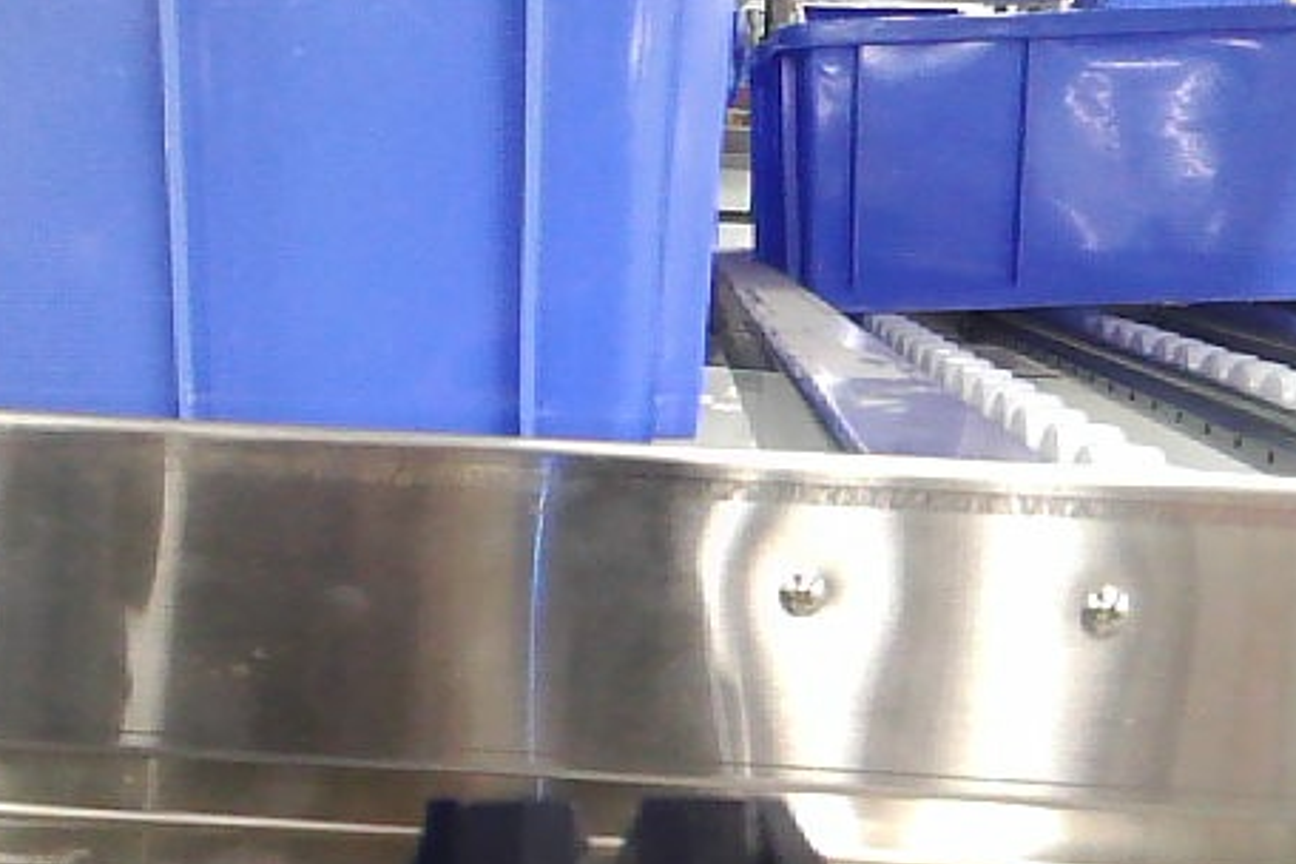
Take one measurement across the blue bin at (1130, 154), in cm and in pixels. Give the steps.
Real size ≈ 17.4 cm
Edges: (1127, 11), (1134, 301)
Size in the image = √((1134 - 1127)² + (301 - 11)²) = 290 px
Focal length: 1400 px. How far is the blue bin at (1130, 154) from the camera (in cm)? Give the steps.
Depth = focal length × real size / size in the image = 1400 × 17.4 / 290 = 84.0 cm
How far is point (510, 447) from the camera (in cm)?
26.0
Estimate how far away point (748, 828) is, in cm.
10.7
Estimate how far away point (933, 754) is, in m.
0.280
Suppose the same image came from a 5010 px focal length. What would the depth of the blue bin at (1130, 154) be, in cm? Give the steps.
Depth = focal length × real size / size in the image = 5010 × 17.4 / 290 = 300.6 cm
